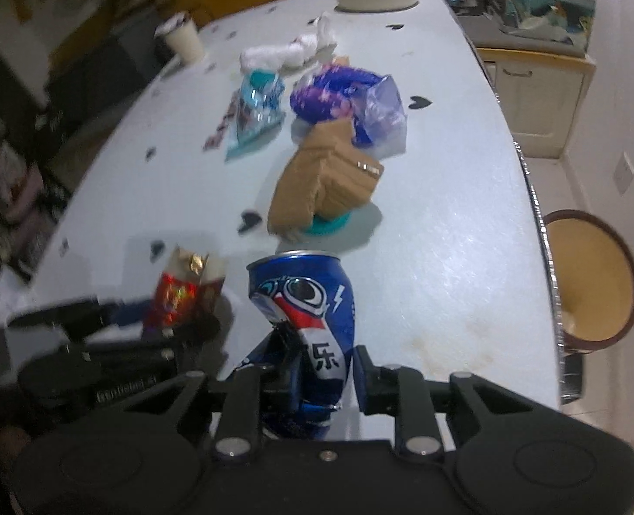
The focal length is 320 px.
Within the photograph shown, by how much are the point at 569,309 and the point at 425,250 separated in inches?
24.15

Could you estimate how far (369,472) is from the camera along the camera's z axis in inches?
1.88

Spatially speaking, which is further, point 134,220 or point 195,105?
point 195,105

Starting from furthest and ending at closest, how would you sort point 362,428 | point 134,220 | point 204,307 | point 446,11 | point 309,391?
point 446,11, point 134,220, point 204,307, point 362,428, point 309,391

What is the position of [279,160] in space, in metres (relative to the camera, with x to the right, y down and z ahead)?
(-0.041, -0.104, 0.334)

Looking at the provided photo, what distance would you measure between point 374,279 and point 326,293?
114mm

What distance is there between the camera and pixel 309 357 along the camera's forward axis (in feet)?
0.395

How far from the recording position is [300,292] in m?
0.127

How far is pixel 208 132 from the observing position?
0.415 m

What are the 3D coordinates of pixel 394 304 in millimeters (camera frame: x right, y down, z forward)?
(54, 33, 222)

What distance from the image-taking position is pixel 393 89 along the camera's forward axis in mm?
263

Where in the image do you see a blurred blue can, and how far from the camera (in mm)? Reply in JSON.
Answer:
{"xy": [309, 320], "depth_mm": 124}

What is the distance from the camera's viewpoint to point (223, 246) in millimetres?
296

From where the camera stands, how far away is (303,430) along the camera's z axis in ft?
0.371

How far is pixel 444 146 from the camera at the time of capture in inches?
11.03

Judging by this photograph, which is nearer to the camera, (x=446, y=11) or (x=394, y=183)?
(x=394, y=183)

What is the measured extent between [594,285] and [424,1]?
0.682 metres

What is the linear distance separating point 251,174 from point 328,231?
126 millimetres
